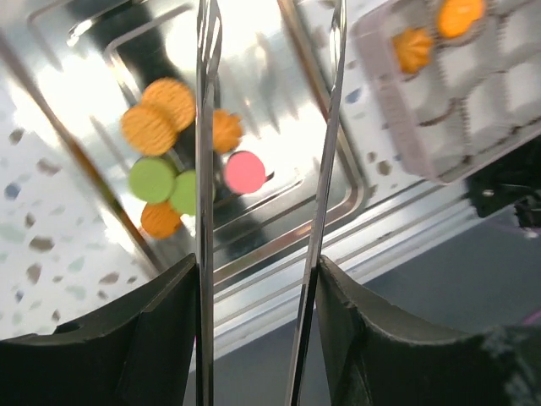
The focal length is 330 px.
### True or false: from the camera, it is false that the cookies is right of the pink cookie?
true

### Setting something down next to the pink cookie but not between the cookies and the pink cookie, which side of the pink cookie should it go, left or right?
right

